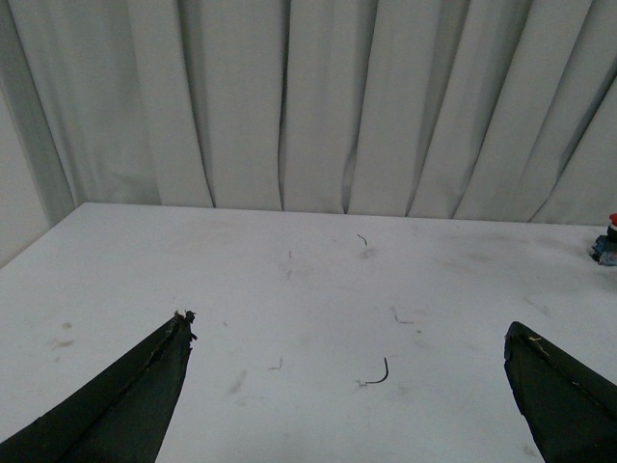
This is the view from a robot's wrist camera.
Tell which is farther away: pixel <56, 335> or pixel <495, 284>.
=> Pixel <495, 284> is deeper.
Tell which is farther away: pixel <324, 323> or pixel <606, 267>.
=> Pixel <606, 267> is deeper.
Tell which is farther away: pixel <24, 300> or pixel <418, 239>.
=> Pixel <418, 239> is deeper.
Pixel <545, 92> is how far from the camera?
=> 543 millimetres.
